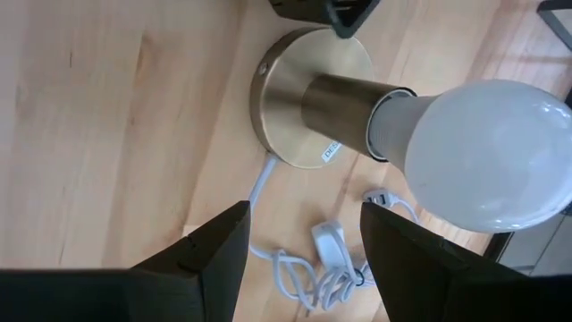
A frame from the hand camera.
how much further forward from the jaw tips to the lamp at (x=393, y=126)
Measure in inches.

1.0

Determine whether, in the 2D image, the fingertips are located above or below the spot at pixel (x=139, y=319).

Above

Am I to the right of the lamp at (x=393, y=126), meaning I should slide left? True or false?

False

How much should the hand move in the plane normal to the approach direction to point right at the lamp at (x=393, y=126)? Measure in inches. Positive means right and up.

1.4, 1.0

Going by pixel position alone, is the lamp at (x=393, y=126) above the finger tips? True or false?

True

